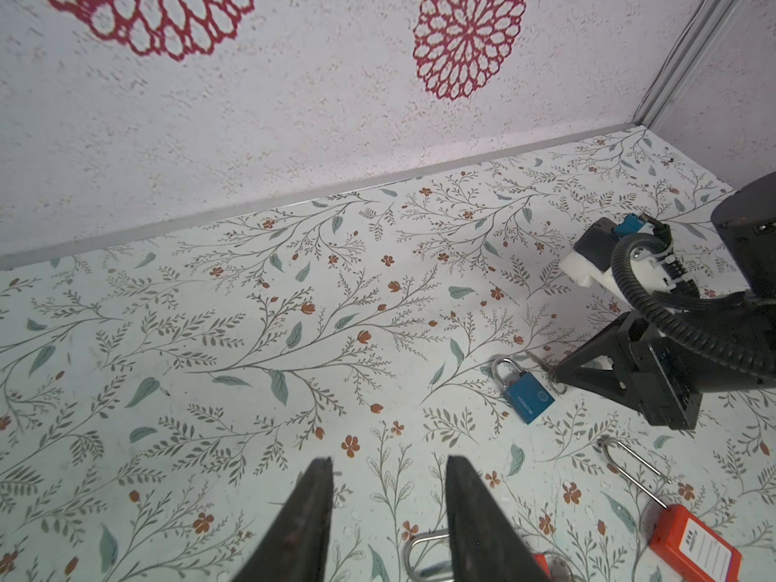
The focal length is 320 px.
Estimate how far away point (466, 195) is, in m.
0.506
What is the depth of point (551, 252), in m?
0.446
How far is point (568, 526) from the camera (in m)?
0.270
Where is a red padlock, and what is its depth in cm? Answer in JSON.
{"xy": [686, 542], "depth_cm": 25.2}
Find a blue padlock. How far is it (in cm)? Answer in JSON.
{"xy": [528, 396], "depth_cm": 31.7}
